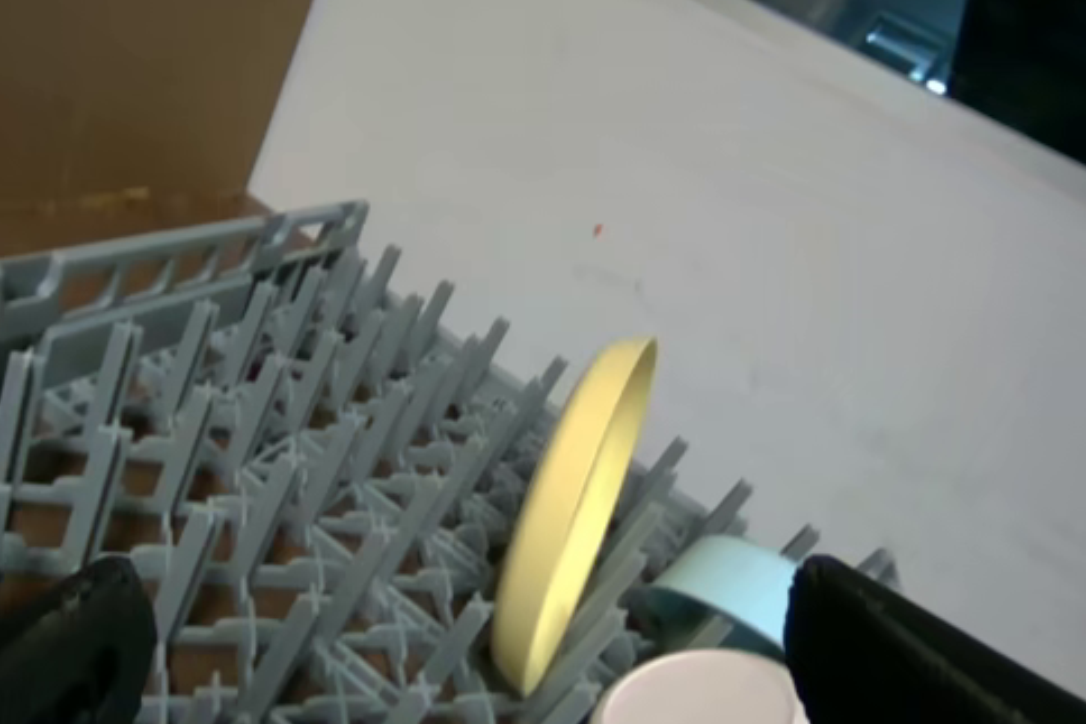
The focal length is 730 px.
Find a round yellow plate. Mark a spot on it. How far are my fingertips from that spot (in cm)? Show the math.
Where the fingertips would meet: pixel (452, 600), depth ≈ 9.5 cm
Round yellow plate: pixel (580, 474), depth ≈ 28.8 cm
Ahead = object depth − fingertip depth = 28.8 − 9.5 = 19.3 cm
Right of the fingertips ≈ 4.9 cm
Down from the fingertips ≈ 1.8 cm
Straight-line distance = √(ahead² + right² + down²) = √(19.3² + 4.9² + 1.8²) = 20.0 cm
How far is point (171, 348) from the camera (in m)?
0.472
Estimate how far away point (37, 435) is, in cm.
37.0
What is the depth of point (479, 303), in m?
0.679
